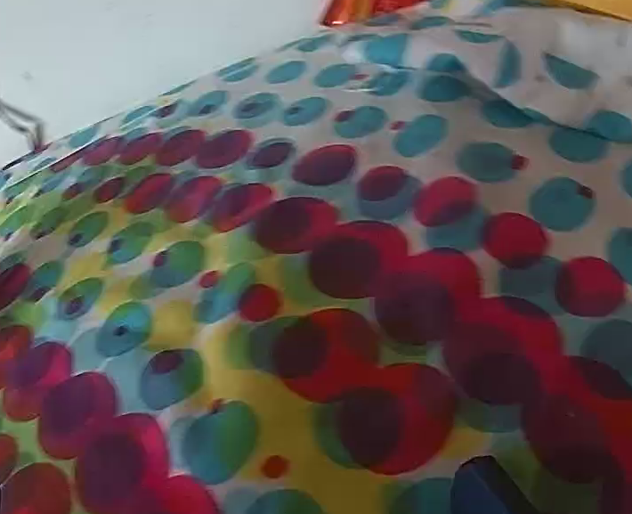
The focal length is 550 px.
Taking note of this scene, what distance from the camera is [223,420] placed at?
14.8 cm

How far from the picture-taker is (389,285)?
0.557ft

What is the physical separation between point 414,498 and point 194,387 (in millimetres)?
76

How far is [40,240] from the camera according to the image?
254mm

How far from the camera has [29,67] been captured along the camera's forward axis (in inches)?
11.83

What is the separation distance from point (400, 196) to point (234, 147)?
0.313 feet

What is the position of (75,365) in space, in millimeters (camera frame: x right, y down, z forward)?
(-88, 39, 184)

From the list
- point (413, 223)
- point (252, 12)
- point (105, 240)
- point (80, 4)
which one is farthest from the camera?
point (252, 12)

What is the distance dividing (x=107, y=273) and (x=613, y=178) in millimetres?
202

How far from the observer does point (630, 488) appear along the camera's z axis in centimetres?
10.6

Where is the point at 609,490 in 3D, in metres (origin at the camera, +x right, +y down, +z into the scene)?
(0.071, 0.051, 0.107)

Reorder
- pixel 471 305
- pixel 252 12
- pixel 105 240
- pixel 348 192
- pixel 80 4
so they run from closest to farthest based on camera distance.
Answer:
pixel 471 305 → pixel 348 192 → pixel 105 240 → pixel 80 4 → pixel 252 12

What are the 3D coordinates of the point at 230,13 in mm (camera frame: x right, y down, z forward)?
(-48, -151, 314)

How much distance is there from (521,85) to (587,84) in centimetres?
2.8

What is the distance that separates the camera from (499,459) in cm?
12.1

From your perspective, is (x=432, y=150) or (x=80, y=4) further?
(x=80, y=4)

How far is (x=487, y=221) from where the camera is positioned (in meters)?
0.177

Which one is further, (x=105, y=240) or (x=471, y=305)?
(x=105, y=240)

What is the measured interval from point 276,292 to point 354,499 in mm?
76

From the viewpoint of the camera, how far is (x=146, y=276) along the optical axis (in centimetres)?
20.8

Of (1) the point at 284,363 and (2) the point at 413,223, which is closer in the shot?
(1) the point at 284,363

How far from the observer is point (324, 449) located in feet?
0.439

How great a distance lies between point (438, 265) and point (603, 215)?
0.199 feet
